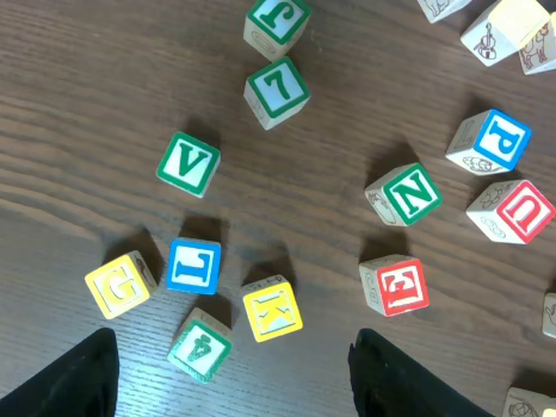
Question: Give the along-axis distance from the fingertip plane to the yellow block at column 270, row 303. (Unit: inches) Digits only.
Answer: 4.6

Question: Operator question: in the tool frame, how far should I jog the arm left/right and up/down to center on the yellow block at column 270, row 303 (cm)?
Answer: right 2.4 and down 7.8

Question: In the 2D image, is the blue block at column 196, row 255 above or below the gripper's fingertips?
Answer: Above

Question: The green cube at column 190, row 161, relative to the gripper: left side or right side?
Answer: left

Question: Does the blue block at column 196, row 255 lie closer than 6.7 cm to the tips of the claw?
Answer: No

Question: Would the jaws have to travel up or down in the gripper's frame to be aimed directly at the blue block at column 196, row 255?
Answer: down

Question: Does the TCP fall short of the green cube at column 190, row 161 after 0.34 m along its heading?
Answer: No

